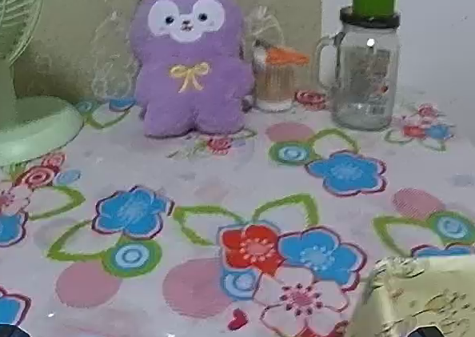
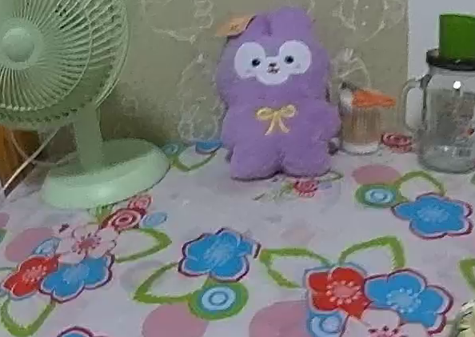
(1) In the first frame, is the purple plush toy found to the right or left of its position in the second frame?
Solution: left
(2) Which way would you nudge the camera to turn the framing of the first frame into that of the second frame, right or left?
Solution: left
